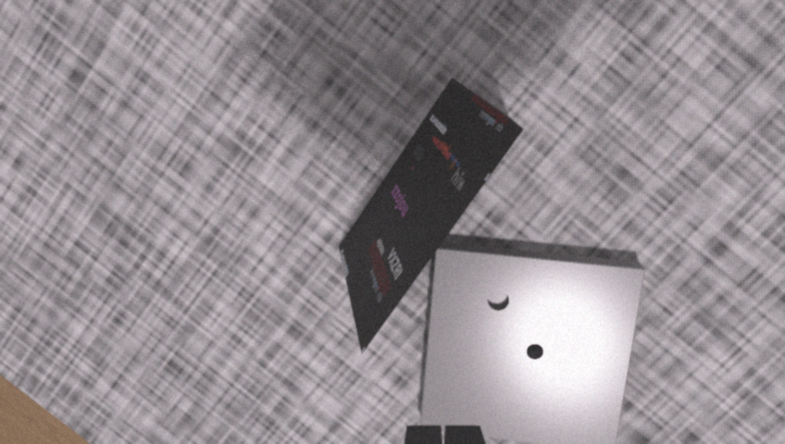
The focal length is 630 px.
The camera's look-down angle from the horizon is 76 degrees.
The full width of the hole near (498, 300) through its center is 0.4 inches.
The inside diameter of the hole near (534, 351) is 0.3 inches.
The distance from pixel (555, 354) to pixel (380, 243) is 3.7 inches.
